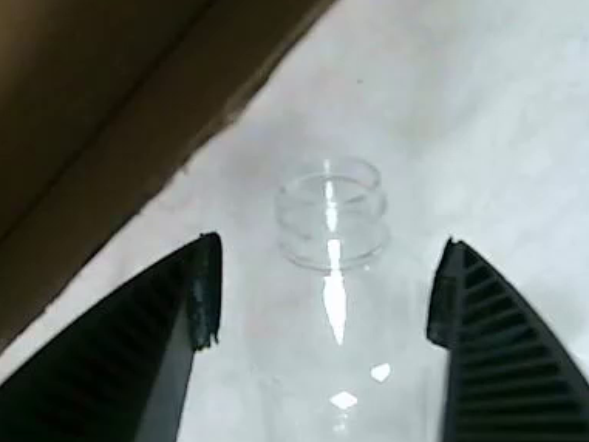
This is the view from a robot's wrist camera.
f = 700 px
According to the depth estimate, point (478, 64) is 12.7 cm from the camera.
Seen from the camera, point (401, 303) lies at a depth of 15.1 cm.
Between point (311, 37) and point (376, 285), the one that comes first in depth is point (311, 37).
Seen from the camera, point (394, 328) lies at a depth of 15.4 cm.
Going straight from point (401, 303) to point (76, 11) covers 8.8 cm.
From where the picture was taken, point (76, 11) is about 12.5 cm away.
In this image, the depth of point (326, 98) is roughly 13.1 cm.
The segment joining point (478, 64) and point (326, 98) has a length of 2.8 cm.
